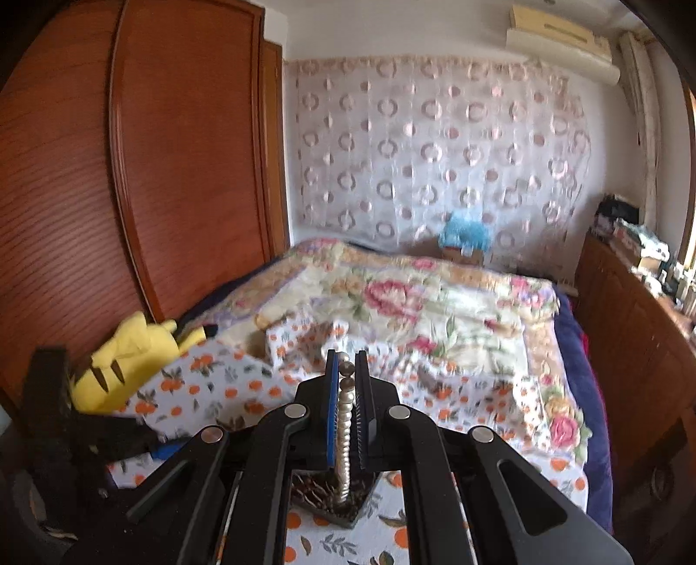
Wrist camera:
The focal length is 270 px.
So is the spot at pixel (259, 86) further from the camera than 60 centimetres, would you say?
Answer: Yep.
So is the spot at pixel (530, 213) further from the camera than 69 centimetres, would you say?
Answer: Yep.
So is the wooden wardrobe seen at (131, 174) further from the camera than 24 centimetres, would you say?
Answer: Yep.
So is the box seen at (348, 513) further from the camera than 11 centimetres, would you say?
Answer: Yep.
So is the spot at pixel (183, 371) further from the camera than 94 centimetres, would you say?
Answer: Nope.
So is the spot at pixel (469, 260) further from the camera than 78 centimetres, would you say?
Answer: Yep.
